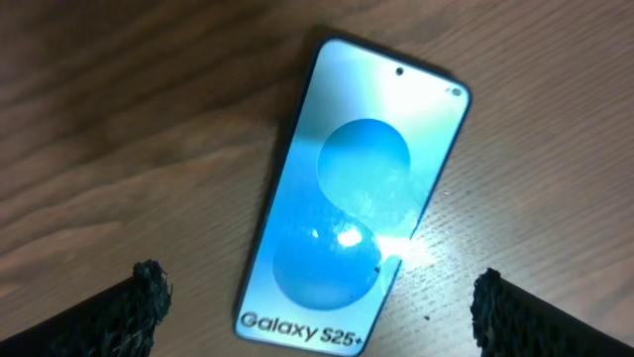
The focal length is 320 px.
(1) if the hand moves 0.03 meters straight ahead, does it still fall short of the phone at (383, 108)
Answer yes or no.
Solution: Yes
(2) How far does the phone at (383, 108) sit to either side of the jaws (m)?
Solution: It's 0.030 meters to the right.
